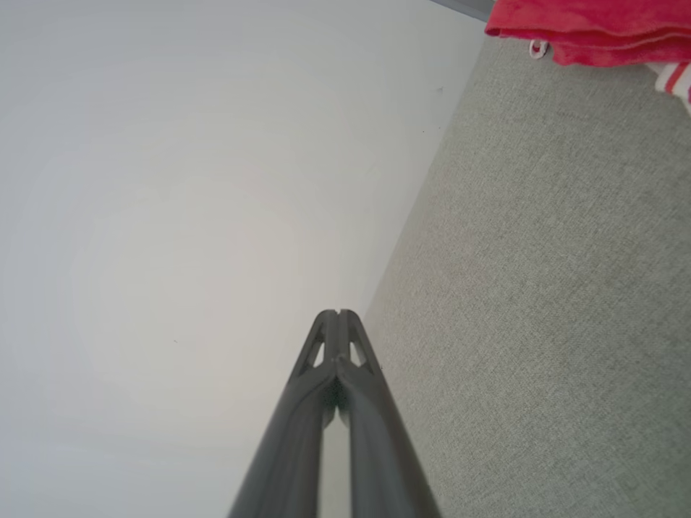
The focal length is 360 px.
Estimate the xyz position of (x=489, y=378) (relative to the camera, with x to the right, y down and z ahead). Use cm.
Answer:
(8.6, 7.1, 21.4)

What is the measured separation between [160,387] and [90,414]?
0.151m

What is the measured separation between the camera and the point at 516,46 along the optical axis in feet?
0.882

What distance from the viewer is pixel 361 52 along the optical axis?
0.504m

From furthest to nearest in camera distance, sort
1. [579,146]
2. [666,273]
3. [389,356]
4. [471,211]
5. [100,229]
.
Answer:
[100,229] → [389,356] → [471,211] → [579,146] → [666,273]

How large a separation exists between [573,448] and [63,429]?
88.3cm

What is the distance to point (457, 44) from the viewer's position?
1.721ft

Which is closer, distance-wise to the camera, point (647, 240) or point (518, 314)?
point (647, 240)

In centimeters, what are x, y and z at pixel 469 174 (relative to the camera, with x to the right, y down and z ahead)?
(9.9, -6.7, 28.7)

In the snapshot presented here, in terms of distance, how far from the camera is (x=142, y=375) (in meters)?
0.669

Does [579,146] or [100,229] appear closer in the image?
[579,146]

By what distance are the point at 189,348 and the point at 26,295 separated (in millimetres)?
270

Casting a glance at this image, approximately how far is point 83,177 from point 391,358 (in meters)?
0.488

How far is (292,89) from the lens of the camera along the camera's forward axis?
50.5cm

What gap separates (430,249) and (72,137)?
490 millimetres

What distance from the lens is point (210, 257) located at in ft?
1.889

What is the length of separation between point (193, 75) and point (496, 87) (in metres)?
0.385

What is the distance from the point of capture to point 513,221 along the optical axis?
0.728 ft

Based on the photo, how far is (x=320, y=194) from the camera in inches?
23.08

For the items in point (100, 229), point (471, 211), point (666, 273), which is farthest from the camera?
point (100, 229)

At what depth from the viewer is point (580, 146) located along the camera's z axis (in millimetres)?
185

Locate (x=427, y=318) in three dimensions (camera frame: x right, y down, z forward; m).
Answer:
(0.069, 0.050, 0.302)

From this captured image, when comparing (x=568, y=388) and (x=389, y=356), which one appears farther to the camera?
(x=389, y=356)
